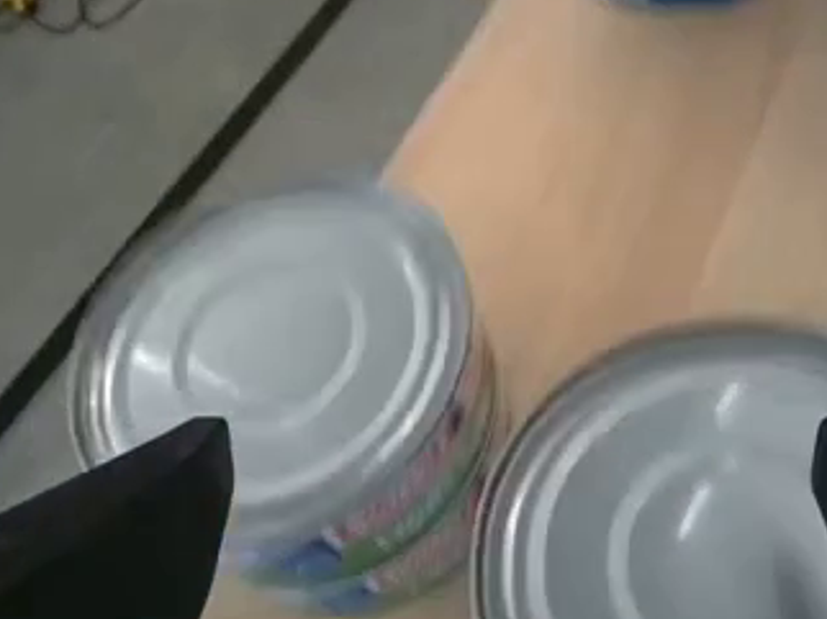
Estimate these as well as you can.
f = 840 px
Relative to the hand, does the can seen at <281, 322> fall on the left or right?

left

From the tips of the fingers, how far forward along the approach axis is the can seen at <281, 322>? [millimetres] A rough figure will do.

60mm

